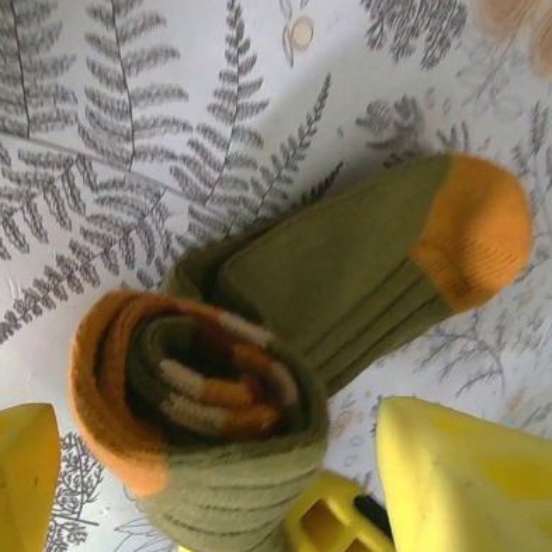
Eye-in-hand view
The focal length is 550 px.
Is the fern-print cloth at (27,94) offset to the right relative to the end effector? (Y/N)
N.

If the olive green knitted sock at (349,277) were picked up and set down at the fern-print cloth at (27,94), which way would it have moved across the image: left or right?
Left.

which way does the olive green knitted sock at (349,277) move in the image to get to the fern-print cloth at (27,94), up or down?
Up.

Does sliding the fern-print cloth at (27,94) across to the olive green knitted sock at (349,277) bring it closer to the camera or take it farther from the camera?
Farther.

